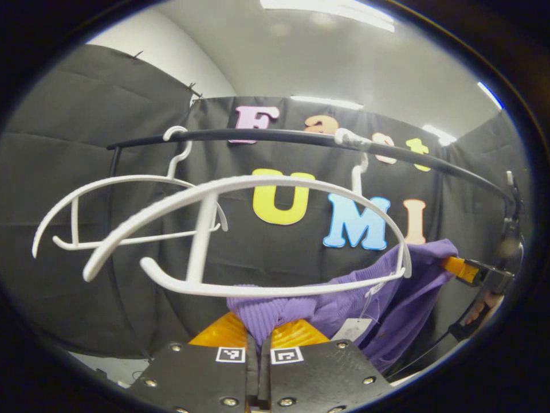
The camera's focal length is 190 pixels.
* **the spot at pixel <183, 99> distance from viewpoint:** 95 centimeters
* **the spot at pixel <295, 81> distance from viewpoint:** 213 centimeters
* **the spot at pixel <177, 224> distance from viewpoint:** 86 centimeters
* **the spot at pixel <177, 145> distance from viewpoint:** 93 centimeters
* **the spot at pixel <259, 226> distance from viewpoint:** 90 centimeters
